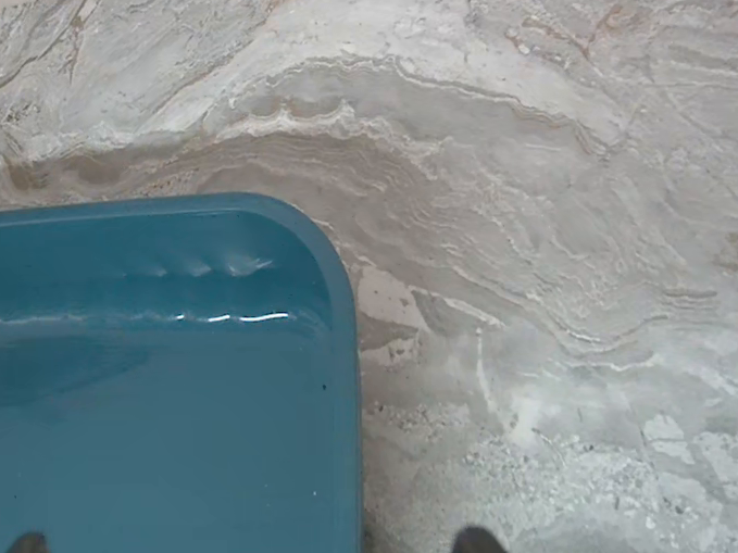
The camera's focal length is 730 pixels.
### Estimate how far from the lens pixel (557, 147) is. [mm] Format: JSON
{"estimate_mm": 331}

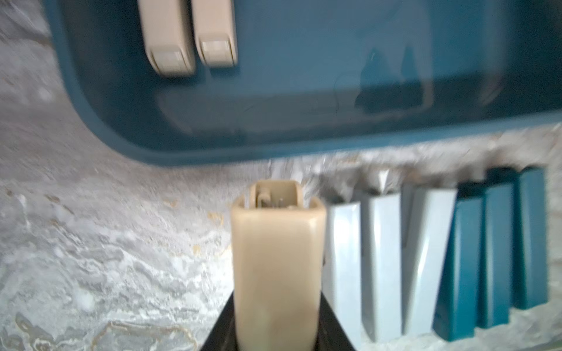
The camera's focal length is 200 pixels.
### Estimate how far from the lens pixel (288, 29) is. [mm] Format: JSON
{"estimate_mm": 165}

